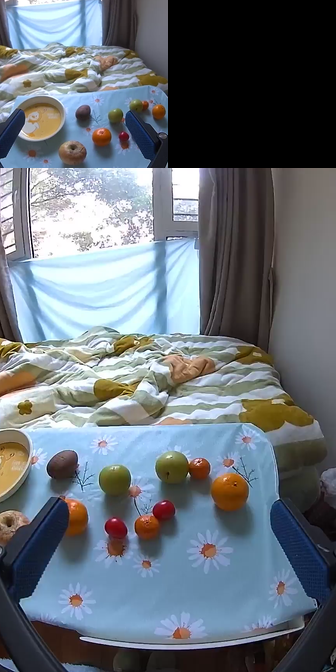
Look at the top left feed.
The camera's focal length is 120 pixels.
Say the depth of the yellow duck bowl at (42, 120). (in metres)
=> ~0.387 metres.
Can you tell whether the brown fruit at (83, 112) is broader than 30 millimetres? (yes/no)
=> Yes.
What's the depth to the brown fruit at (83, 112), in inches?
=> ~15.0 inches.
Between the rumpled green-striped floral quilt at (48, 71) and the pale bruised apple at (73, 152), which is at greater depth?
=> The rumpled green-striped floral quilt.
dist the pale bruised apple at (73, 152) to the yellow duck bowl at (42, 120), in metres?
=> ~0.185 metres.
